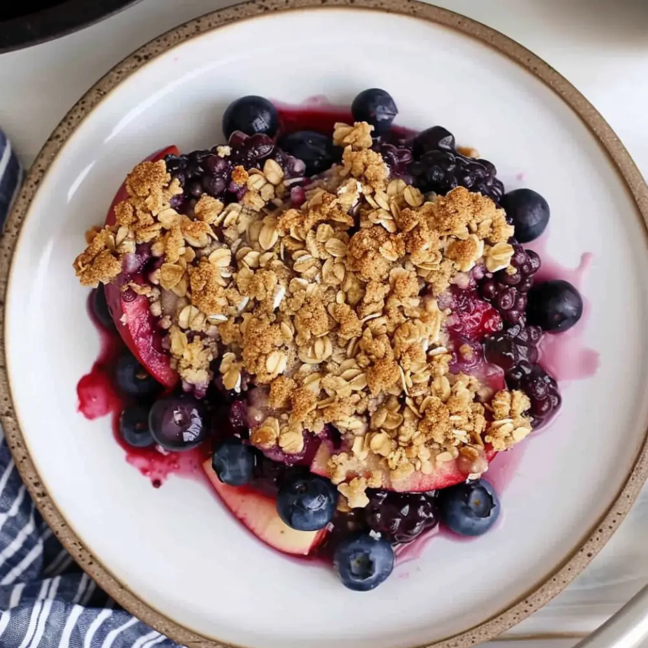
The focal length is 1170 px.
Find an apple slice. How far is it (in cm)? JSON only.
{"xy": [138, 310], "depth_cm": 30.4}
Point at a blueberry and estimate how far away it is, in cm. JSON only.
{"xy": [312, 150], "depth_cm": 31.7}
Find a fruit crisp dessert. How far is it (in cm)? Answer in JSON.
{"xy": [330, 326], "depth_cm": 29.8}
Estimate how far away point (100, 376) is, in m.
0.328
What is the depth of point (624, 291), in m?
0.324
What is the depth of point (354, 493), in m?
0.300
